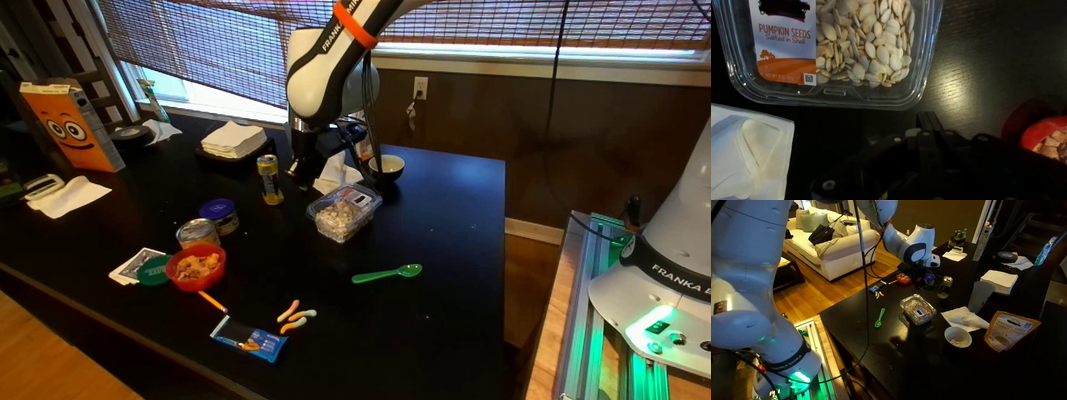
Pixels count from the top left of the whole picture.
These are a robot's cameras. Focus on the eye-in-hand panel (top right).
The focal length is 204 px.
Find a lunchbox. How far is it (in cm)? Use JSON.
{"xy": [867, 44], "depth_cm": 20.6}
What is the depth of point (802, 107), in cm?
27.9
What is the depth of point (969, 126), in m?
0.330
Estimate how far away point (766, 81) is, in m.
0.196
